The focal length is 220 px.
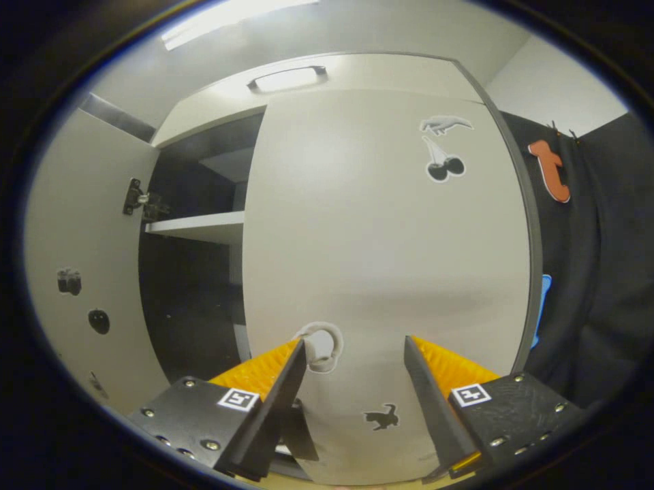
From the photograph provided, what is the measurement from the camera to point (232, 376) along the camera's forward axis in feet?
0.29

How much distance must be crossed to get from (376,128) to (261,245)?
15.6cm

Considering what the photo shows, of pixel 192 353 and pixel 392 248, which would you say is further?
pixel 192 353

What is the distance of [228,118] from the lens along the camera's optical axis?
0.736 feet

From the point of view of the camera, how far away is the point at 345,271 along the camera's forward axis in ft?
0.52

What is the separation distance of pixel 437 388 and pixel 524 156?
2.550ft

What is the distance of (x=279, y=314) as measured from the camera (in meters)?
0.16

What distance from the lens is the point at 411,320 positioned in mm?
148

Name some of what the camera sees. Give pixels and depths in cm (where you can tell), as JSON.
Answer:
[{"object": "white shelf", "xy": [197, 226], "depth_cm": 25.7}, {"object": "pale ring sticker", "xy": [321, 347]}, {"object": "small cat sticker", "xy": [381, 416]}]

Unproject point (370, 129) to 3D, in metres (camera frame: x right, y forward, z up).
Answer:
(0.036, 0.172, 0.121)

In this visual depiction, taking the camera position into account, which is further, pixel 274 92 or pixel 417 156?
pixel 274 92

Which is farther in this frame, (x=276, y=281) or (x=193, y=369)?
(x=193, y=369)

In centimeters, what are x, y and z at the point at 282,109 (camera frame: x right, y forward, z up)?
(-5.3, 19.2, 16.6)

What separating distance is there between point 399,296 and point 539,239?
15.4cm

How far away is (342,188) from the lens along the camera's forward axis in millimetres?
167

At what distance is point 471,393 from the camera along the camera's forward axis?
0.177 ft

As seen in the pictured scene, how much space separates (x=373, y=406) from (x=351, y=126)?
11.37 inches

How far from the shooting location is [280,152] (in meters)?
0.18
